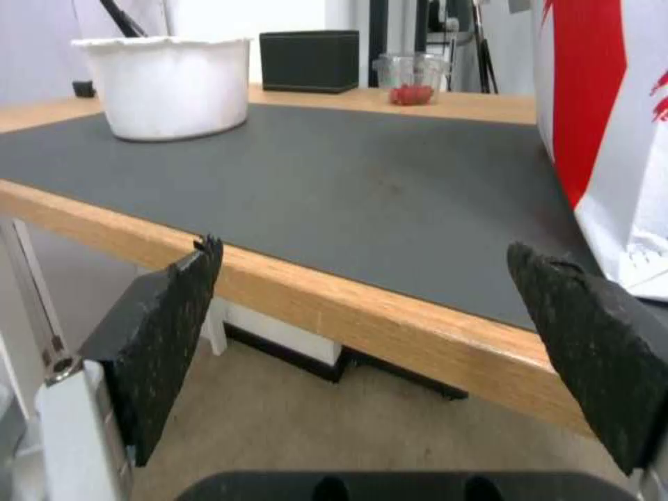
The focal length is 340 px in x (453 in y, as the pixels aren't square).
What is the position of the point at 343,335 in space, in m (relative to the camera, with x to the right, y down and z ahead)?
(0.005, 0.036, 0.208)

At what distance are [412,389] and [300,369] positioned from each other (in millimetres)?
409

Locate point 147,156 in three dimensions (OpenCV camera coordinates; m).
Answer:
(-0.231, -0.092, 0.416)

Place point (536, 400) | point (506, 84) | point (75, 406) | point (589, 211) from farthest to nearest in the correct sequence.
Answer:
point (506, 84) → point (589, 211) → point (536, 400) → point (75, 406)

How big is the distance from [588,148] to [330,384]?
1108 mm

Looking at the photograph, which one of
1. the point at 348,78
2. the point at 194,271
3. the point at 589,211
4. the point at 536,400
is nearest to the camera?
the point at 194,271

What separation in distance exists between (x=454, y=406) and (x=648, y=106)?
1097mm

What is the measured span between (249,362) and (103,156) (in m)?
0.971

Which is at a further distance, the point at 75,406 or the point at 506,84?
the point at 506,84

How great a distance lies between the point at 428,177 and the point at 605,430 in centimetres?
26.7

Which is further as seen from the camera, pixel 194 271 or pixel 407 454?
pixel 407 454

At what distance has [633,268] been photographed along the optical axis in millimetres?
174

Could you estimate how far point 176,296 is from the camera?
9.7 cm

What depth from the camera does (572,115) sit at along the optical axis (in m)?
0.205

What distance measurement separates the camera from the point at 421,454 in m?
1.012

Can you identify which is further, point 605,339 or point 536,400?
point 536,400

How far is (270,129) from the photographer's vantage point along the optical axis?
498 mm

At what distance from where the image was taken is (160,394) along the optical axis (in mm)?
87

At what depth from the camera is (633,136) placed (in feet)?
0.538

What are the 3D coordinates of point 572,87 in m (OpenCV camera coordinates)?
(0.144, -0.077, 0.204)

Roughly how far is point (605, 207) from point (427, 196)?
13.3cm

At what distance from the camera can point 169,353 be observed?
0.092 metres

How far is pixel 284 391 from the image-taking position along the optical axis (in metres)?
1.202
